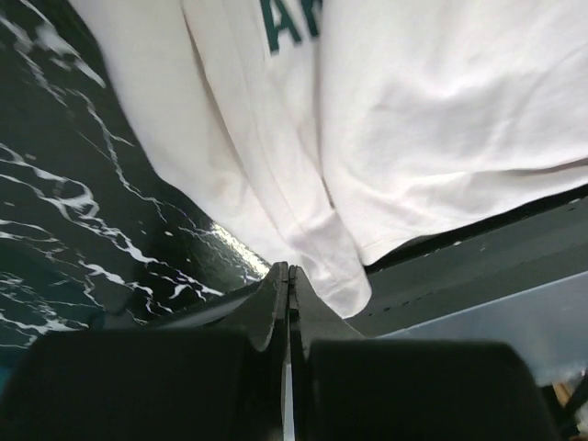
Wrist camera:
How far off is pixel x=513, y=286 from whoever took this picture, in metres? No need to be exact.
Approx. 0.34 metres
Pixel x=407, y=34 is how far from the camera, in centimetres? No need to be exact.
Approx. 15 centimetres
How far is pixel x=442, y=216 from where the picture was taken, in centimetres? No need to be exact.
Approx. 23 centimetres
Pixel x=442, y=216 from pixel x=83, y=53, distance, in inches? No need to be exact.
Approx. 8 inches
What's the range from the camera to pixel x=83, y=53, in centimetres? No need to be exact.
Approx. 15 centimetres
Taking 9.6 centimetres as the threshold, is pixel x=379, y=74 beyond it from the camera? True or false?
True
